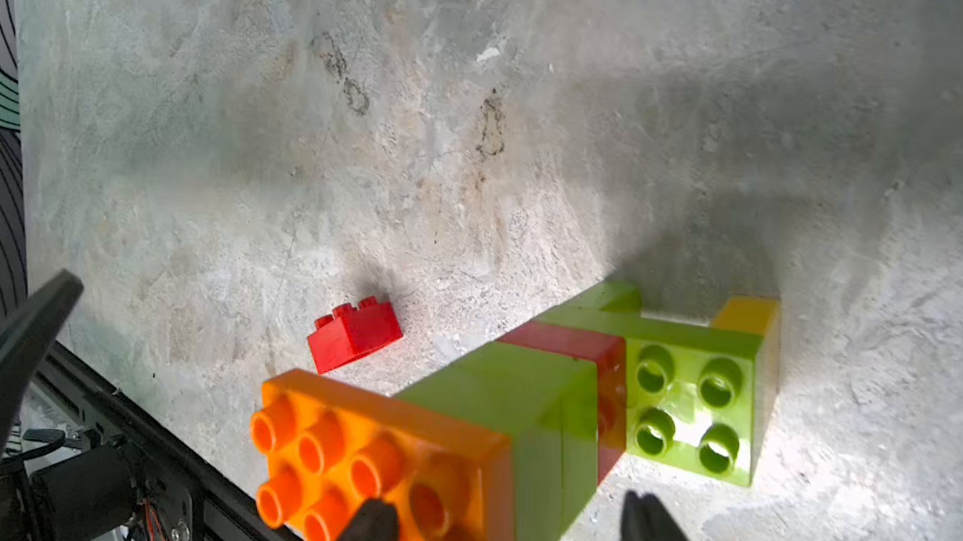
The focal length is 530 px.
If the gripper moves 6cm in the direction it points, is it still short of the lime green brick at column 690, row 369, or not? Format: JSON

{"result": false}

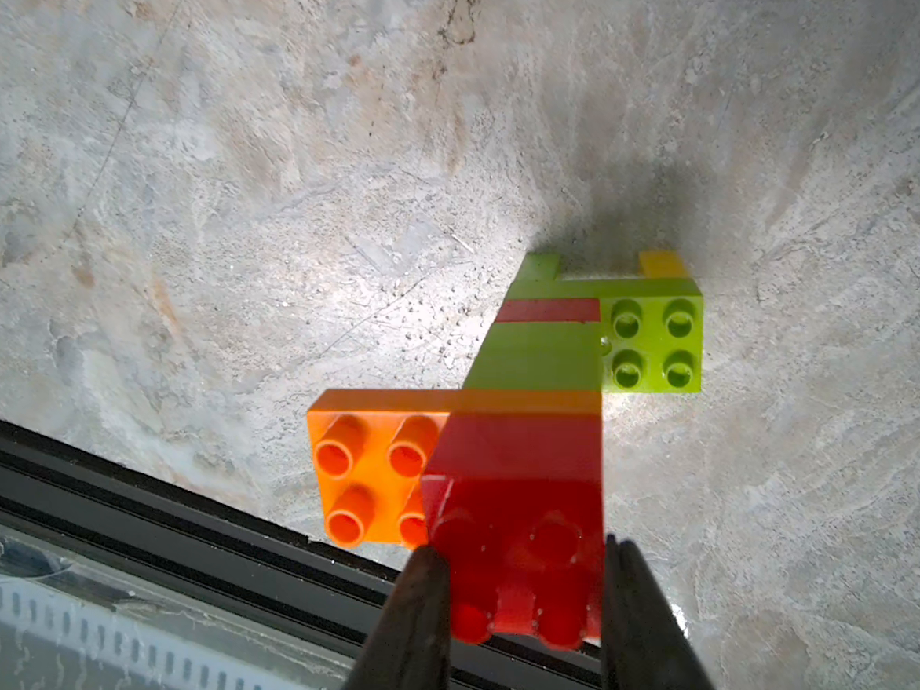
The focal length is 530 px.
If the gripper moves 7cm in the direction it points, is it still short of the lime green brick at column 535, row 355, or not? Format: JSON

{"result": false}

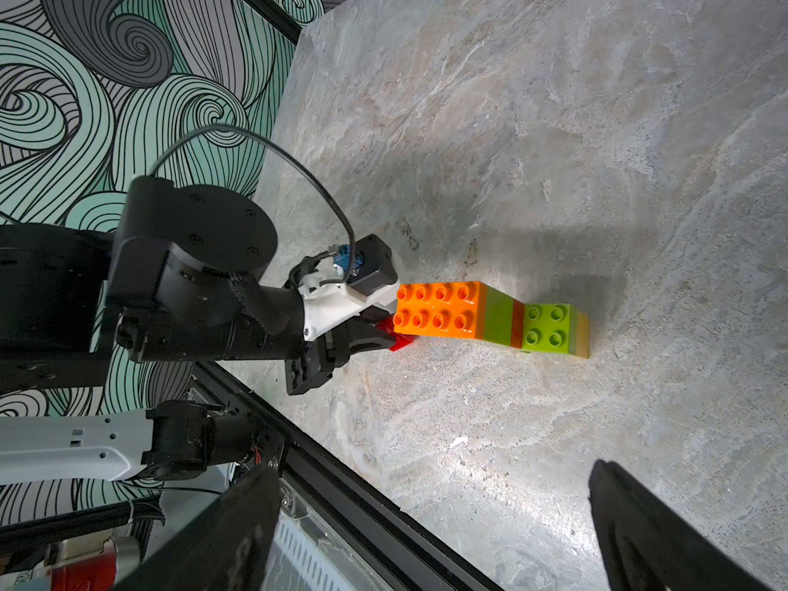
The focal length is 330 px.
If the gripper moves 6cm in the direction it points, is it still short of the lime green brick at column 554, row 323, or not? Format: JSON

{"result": true}

